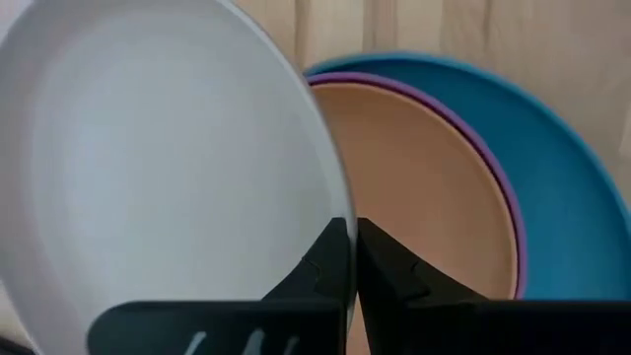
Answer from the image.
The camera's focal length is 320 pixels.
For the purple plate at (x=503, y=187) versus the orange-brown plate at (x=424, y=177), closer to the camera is the purple plate.
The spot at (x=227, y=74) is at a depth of 115 mm.
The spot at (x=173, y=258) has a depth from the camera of 148 mm.
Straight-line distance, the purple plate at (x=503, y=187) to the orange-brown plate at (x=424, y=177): 42 mm.
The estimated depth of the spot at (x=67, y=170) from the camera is 157 mm.
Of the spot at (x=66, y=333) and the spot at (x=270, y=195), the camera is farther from the spot at (x=66, y=333).
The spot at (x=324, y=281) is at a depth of 63 mm.
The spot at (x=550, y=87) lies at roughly 170 mm from the camera.
